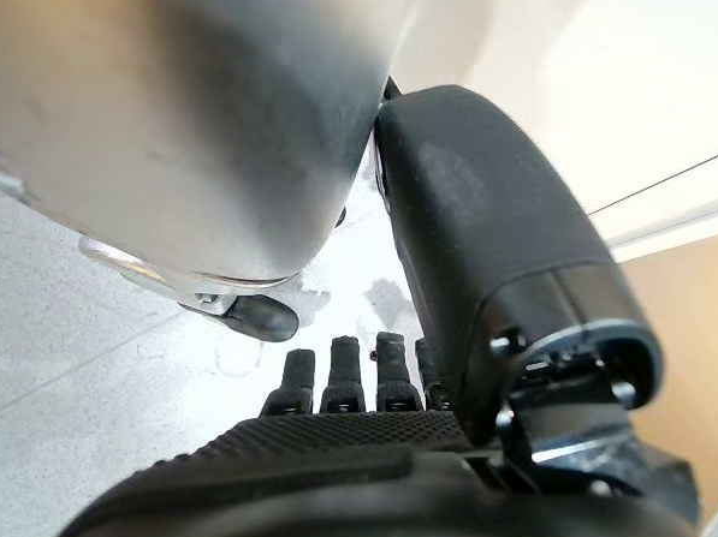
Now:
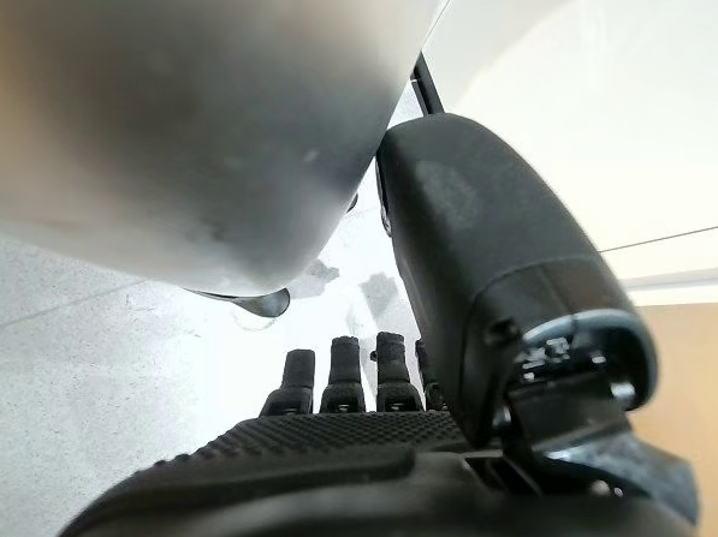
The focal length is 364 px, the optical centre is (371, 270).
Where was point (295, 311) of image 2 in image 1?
[302, 333]
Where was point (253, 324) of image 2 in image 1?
[266, 352]
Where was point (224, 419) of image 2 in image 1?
hidden
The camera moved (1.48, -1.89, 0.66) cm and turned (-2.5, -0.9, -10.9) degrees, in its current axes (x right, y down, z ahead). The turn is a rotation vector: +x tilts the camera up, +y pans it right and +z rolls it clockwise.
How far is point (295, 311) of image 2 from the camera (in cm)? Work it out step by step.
Same point in image 1: (302, 333)
Lens distortion: small
With the camera's turn undone = (302, 333) rotated by (2.5, 0.9, 10.9) degrees = (299, 303)
Parallax in y = 303 - 311 = -8 px, too small to triangulate
Depth ~ 72.6 cm
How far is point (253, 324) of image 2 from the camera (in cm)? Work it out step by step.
Same point in image 1: (266, 352)
Lens distortion: small
With the camera's turn undone = (266, 352) rotated by (2.5, 0.9, 10.9) degrees = (261, 315)
Parallax in y = 315 - 324 = -9 px, too small to triangulate
Depth ~ 70.2 cm
